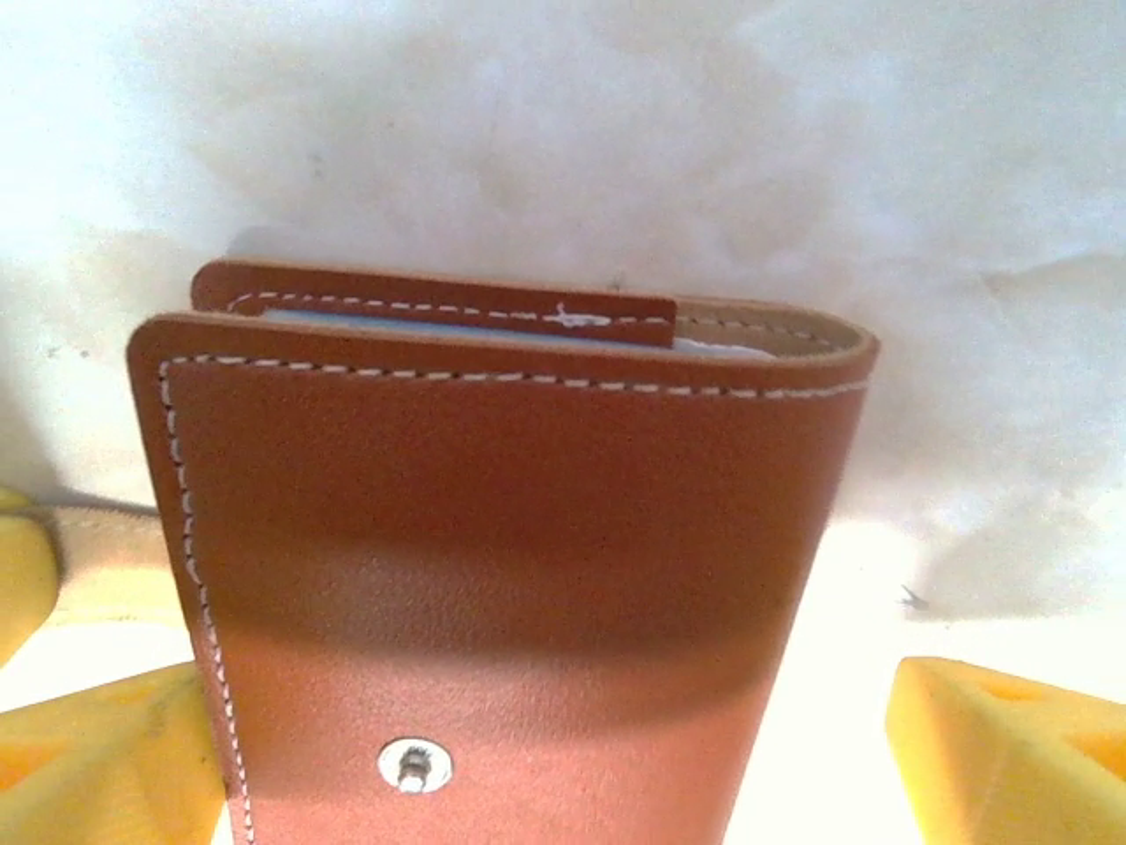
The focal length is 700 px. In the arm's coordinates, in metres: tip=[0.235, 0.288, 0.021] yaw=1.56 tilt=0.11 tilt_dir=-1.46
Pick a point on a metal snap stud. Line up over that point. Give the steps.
Metal snap stud: at (414, 766)
Where the gripper would land: (567, 691)
Error right in the picture ≈ -0.016 m
Error up in the picture ≈ 0.003 m
Picture right, in the arm's axes = (cos(yaw), sin(yaw)) = (cos(1.56), sin(1.56)) = (0.011, 1.000)
Picture up, in the arm's axes = (-sin(yaw), cos(yaw)) = (-1.000, 0.011)
Move = error right × picture right + error up × picture up = -0.016 × (0.011, 1.000) + 0.003 × (-1.000, 0.011) = (-0.003, -0.016) m
Goal = tip + move = (0.235, 0.288) + (-0.003, -0.016) = (0.232, 0.272) m
Length of the move = √((-0.003)² + (-0.016)²) = 0.016 m
Lined up before moving (within 0.02 m)? 0.016 < 0.02, so yes
